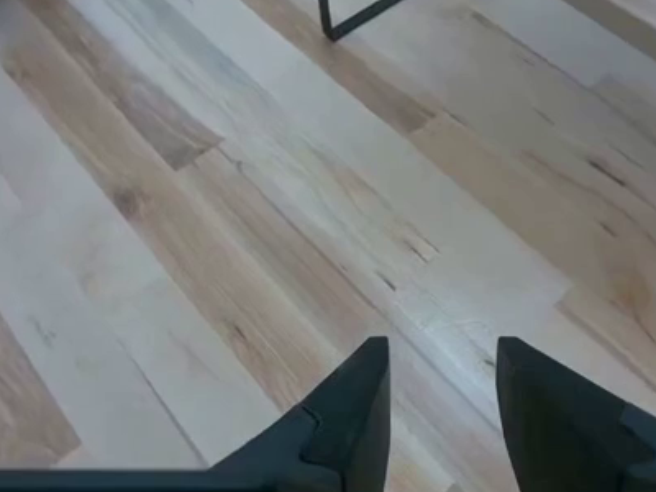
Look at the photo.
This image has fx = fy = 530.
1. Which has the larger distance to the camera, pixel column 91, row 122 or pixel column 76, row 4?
Pixel column 76, row 4.
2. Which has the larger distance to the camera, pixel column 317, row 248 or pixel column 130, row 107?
Pixel column 130, row 107.
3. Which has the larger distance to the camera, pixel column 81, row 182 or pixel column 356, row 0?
Pixel column 356, row 0.
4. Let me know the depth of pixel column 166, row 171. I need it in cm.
About 37.3cm.
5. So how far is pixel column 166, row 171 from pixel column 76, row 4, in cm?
About 19.8cm.
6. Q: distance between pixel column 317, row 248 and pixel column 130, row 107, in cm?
About 18.3cm.
